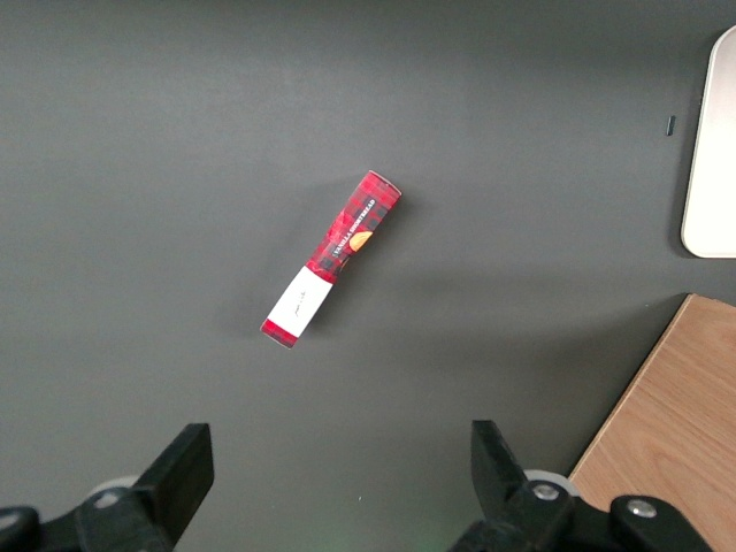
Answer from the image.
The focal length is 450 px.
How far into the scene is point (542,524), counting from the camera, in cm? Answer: 8.7
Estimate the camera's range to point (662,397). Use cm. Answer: 54.5
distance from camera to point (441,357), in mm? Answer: 591
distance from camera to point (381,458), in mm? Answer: 630
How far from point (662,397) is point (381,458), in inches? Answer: 14.6
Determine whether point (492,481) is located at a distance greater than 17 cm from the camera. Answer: Nope.
